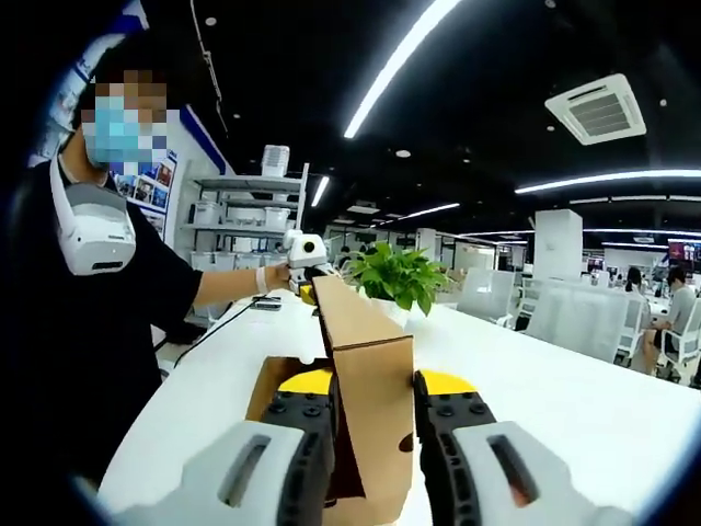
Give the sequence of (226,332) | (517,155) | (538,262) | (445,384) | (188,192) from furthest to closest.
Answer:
(538,262) → (517,155) → (188,192) → (226,332) → (445,384)

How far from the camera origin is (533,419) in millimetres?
285

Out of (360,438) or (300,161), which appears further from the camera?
(300,161)

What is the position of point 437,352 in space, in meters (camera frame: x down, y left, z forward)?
(0.266, -0.218, 0.667)

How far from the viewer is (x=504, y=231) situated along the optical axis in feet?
16.65

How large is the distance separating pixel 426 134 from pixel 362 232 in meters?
2.91

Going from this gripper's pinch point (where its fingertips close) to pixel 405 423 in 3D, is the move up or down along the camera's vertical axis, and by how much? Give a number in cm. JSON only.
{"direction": "down", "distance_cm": 3.0}

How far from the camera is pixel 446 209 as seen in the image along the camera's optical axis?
5078 mm

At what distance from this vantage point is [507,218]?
196.91 inches

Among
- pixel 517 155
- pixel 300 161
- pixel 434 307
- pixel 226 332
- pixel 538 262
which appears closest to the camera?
pixel 226 332

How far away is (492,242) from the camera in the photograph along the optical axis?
5.17 metres

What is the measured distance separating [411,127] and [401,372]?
3.12 m

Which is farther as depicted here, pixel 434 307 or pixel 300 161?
pixel 300 161

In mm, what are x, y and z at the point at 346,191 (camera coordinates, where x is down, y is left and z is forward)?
(-1701, 472, 4935)

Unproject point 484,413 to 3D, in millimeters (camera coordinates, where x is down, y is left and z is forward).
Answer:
(52, -41, 62)

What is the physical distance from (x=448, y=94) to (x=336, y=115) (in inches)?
53.72

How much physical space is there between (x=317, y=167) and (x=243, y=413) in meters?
4.30

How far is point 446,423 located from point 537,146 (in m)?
3.50

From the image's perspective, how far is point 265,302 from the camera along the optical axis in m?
1.07

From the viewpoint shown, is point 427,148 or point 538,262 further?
point 538,262

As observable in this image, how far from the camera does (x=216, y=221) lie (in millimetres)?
2478

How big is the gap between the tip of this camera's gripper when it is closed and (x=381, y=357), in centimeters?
2.9

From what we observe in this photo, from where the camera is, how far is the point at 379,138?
9.602 feet

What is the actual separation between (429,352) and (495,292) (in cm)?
121.9

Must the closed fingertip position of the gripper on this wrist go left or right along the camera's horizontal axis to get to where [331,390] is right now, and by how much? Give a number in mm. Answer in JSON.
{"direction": "left", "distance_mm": 27}

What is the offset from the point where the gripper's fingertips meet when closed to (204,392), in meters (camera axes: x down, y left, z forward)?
(0.192, 0.335, 0.192)

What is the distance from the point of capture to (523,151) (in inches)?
95.41
